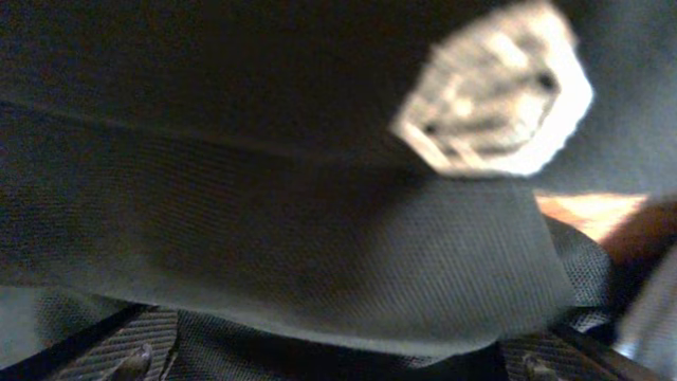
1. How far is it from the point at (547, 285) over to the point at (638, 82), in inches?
1.8 in
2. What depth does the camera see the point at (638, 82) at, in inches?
2.7 in
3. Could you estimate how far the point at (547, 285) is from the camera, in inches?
3.0 in
